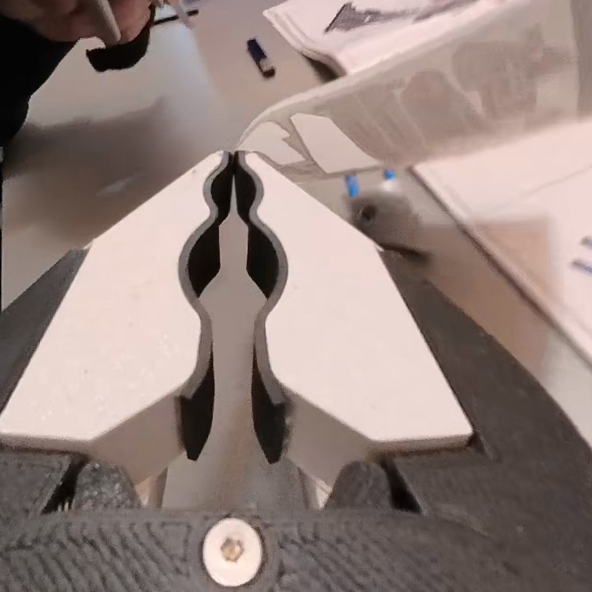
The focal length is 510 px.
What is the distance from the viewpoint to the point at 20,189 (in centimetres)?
33.0

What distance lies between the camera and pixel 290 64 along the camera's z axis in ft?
1.129

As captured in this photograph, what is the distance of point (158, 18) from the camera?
1.447 ft

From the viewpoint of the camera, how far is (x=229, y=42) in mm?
384

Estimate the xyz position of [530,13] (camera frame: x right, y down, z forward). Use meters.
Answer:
(0.052, -0.065, 0.111)

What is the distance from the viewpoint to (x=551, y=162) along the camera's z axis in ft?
0.795

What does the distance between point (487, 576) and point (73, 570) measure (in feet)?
0.129

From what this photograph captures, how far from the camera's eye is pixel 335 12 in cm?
36.7

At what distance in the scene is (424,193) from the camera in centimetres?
25.1

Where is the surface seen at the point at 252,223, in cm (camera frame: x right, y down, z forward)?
(-1.0, -1.6, 10.2)

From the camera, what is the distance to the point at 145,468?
77 mm

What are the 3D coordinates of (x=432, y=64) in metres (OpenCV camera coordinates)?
(0.032, -0.057, 0.119)

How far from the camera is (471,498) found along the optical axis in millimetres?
67
